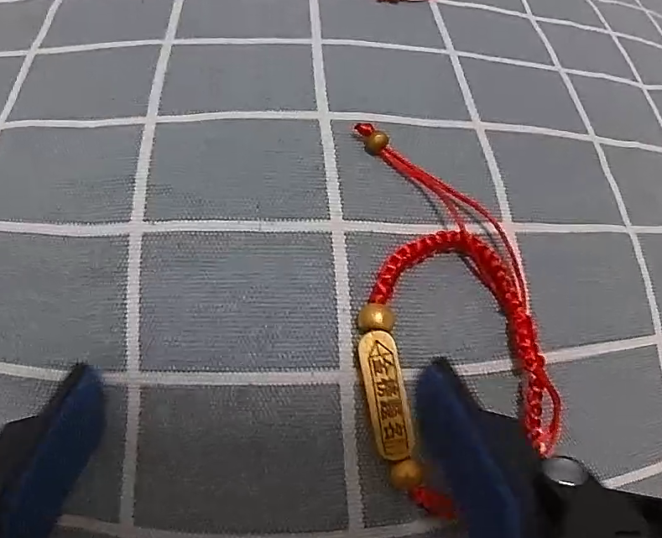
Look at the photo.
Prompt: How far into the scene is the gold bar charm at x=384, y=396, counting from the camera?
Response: approximately 10.9 cm

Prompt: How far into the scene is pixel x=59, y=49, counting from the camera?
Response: approximately 14.6 cm

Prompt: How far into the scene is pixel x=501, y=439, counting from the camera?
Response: approximately 8.4 cm

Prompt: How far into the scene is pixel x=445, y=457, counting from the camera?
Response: approximately 9.5 cm

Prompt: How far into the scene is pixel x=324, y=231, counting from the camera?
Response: approximately 12.7 cm

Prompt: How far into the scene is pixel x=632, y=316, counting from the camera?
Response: approximately 13.5 cm

